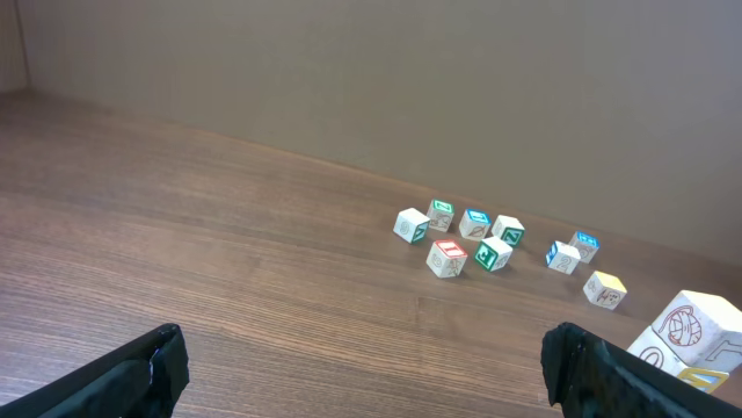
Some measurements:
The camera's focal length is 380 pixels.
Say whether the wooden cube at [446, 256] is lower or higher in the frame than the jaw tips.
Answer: In the frame, the wooden cube at [446, 256] appears higher than the jaw tips.
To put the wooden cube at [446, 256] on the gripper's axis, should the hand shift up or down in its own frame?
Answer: Move the gripper down.
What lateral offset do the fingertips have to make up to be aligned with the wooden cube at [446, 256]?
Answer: Roughly 81mm right.
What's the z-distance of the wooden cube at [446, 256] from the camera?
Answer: Somewhere near 412mm.
